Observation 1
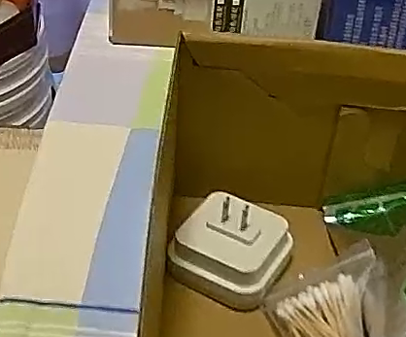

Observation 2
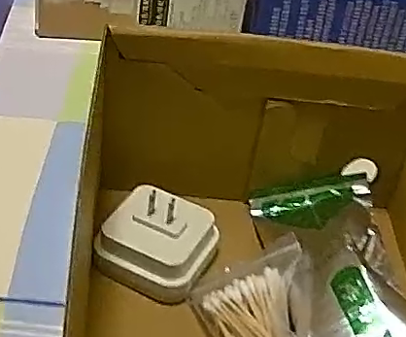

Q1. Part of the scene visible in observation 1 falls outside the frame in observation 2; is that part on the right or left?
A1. Left.

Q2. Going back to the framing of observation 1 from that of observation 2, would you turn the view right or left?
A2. Left.

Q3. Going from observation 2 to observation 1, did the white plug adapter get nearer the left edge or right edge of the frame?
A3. Right edge.

